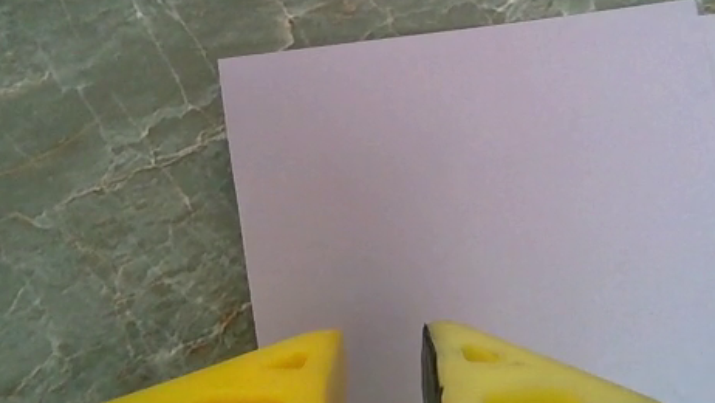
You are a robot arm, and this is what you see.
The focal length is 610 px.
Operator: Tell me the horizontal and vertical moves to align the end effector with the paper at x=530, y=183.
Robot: 2.8 cm right, 1.3 cm up
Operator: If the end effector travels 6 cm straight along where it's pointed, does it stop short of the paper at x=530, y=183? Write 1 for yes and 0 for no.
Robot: 0
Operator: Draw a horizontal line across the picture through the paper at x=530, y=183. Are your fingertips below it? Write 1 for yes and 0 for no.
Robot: 1
